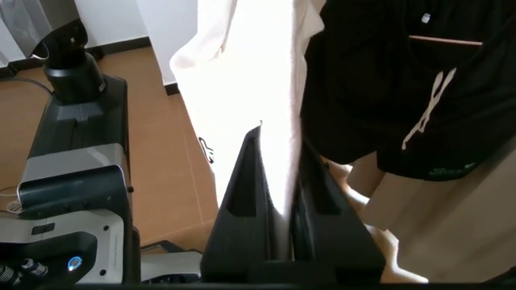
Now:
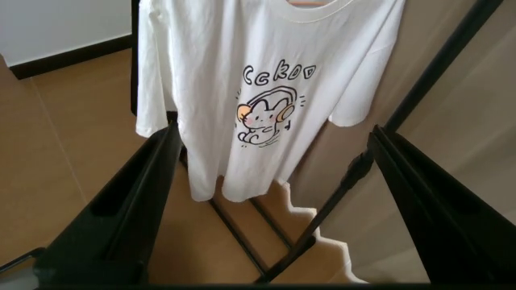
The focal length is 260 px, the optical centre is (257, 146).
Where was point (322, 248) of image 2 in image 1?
out of view
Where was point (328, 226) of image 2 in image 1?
out of view
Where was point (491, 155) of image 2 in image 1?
out of view
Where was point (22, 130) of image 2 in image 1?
[164, 137]
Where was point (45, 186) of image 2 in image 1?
[172, 186]
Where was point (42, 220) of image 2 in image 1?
[166, 214]
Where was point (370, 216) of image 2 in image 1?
out of view
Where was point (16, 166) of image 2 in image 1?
[156, 165]
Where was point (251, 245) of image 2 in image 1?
out of view
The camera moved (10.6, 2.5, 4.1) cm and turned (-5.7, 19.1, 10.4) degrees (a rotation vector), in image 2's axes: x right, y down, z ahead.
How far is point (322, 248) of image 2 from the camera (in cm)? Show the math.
In image 1: out of view, so can't triangulate
Depth by eye ≈ 111.8 cm
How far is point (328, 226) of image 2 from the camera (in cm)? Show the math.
In image 1: out of view, so can't triangulate
Depth by eye ≈ 106.3 cm
